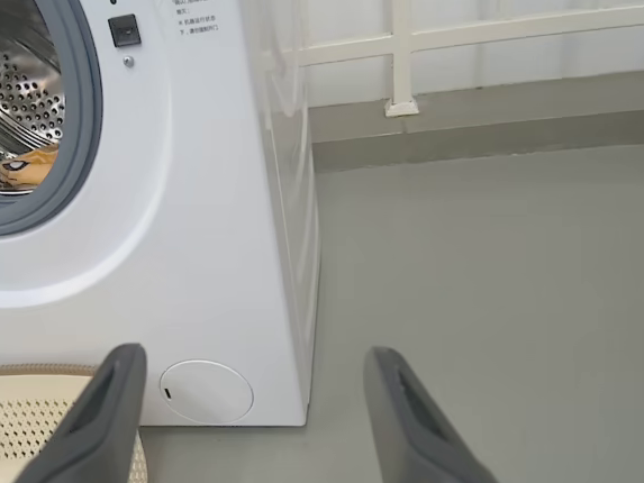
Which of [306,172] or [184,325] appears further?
[306,172]

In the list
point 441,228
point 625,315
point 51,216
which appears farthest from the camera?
point 441,228

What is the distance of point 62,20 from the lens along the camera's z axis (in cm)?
39.2

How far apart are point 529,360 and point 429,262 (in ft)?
0.80

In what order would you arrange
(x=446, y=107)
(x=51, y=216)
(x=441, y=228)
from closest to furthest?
(x=51, y=216) < (x=441, y=228) < (x=446, y=107)

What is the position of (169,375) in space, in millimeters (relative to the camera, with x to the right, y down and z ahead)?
(-160, 142, 564)

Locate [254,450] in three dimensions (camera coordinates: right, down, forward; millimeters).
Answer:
(-73, 233, 601)

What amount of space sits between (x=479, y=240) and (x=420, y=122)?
0.36 metres

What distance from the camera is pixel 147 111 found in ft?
1.42

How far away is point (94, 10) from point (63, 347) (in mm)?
340

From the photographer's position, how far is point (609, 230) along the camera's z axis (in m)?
0.93

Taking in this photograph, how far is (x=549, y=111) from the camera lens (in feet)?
3.94

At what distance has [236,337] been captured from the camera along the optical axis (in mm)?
531

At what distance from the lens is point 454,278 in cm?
85.8

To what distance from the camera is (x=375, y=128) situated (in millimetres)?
1171

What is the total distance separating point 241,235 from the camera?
1.542 ft

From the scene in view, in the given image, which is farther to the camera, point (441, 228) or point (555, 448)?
point (441, 228)

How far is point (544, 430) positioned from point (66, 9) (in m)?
0.59

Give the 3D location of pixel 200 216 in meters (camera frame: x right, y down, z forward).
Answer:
(-0.102, -0.022, 0.462)

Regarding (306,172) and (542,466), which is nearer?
(542,466)

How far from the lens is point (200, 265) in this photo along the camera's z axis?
0.49 metres

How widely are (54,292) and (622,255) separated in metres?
0.77

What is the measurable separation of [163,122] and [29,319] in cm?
26.4
